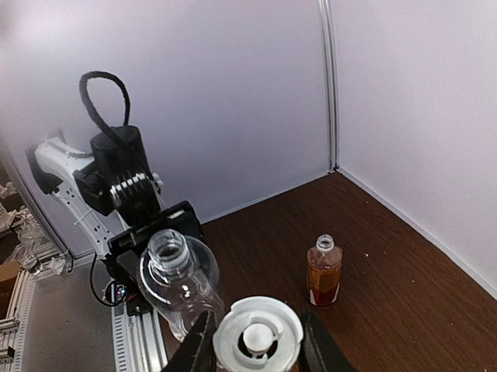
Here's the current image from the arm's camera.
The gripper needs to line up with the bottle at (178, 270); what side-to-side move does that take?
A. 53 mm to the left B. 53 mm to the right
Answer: A. 53 mm to the left
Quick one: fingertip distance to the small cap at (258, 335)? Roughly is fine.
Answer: 9 mm
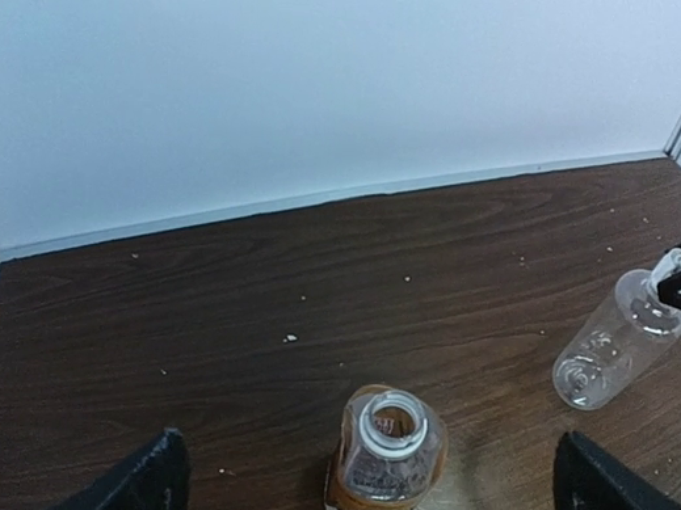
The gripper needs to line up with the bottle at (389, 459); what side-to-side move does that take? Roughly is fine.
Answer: 8 mm to the right
